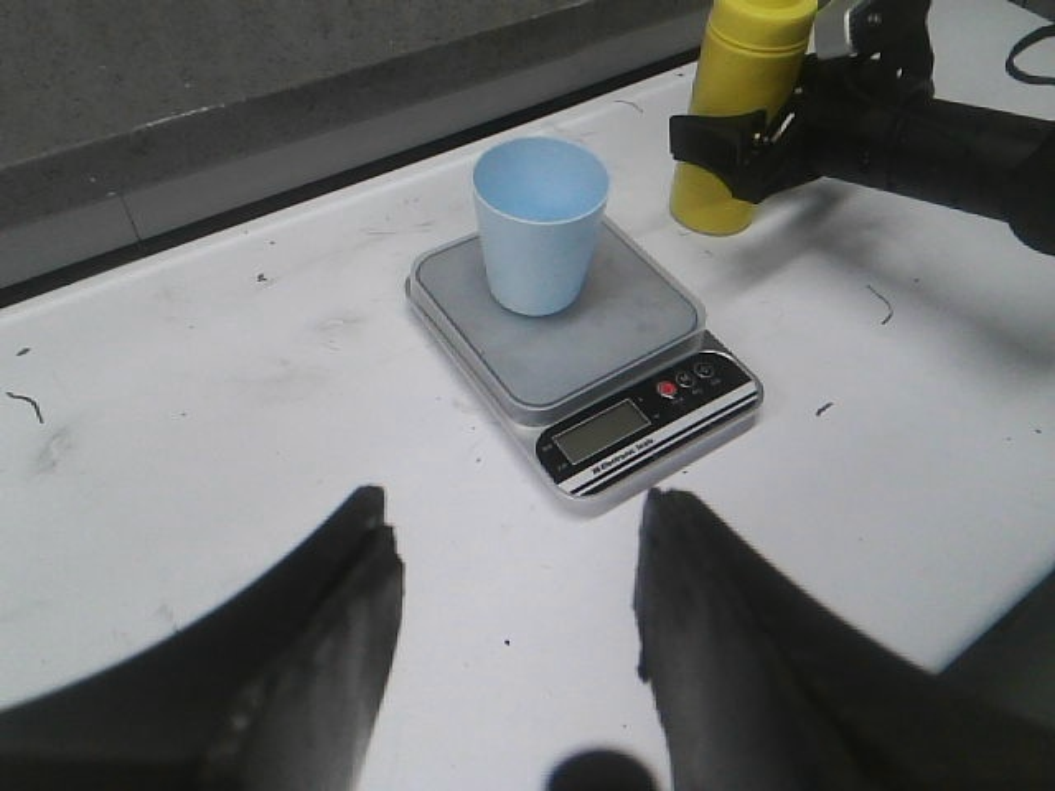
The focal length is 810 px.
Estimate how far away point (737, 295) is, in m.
0.552
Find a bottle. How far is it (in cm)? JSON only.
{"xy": [755, 40], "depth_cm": 47.8}
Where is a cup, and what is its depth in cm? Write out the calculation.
Location: (539, 188)
Edges: (540, 137), (540, 315)
Apparent size = 315 - 137 = 178 px
Physical size: about 10.1 cm
Depth = focal length * physical size / apparent size = 810 * 10.1 / 178 = 46.0 cm
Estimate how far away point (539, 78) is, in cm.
66.0
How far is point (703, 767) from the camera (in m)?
0.092
